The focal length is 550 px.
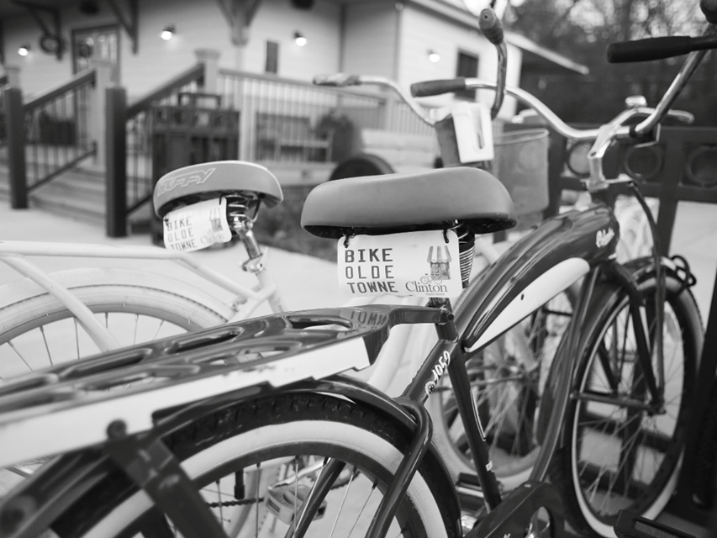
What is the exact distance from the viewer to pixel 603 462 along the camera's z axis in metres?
2.19

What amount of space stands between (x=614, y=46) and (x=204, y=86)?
18.5ft

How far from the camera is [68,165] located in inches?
266

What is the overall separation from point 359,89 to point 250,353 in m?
9.26

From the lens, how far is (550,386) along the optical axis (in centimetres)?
156

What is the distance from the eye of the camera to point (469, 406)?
1157mm

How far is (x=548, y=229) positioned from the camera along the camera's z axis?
1449mm

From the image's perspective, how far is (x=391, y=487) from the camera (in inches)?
34.0

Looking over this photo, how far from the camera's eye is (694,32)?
727 inches

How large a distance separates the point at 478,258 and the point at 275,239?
3.83 m

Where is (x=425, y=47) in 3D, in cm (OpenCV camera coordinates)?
(143, -471, 1176)

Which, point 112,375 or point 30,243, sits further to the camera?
point 30,243

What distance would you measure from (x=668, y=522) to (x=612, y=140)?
50.8 inches

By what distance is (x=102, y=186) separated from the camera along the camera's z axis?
21.1ft

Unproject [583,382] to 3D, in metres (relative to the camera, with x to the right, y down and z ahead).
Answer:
(0.65, 0.33, 1.59)

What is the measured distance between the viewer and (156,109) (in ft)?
17.1

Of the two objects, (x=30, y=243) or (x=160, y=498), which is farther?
(x=30, y=243)

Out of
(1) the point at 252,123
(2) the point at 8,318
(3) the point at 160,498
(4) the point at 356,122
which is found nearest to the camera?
(3) the point at 160,498

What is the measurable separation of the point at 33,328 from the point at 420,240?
2.80 ft

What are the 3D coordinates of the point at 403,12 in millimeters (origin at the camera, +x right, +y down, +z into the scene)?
(904, -5106, 11001)

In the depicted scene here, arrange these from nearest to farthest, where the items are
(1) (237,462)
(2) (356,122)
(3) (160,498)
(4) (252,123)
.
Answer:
(3) (160,498)
(1) (237,462)
(4) (252,123)
(2) (356,122)

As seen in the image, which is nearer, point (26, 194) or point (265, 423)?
point (265, 423)

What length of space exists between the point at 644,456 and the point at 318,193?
1752 millimetres
